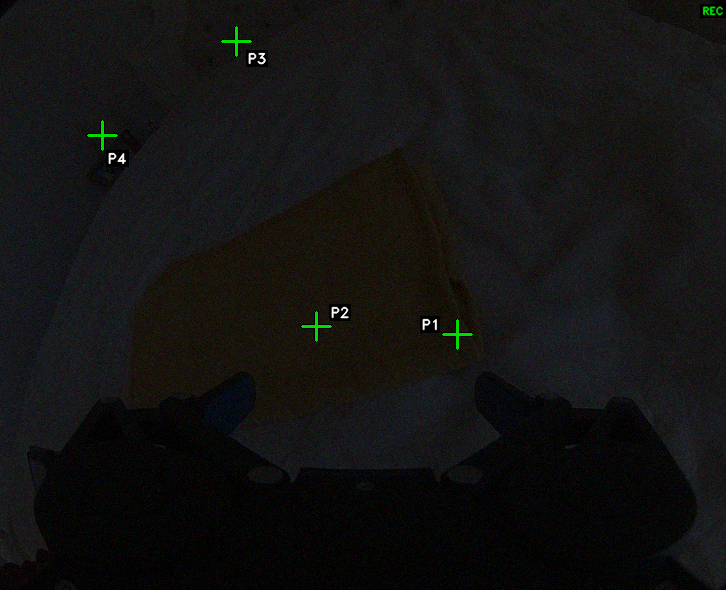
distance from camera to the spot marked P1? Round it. 24 centimetres.
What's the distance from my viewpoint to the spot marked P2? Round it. 29 centimetres.
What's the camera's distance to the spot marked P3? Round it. 115 centimetres.
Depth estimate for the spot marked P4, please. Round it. 126 centimetres.
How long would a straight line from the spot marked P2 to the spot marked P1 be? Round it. 12 centimetres.
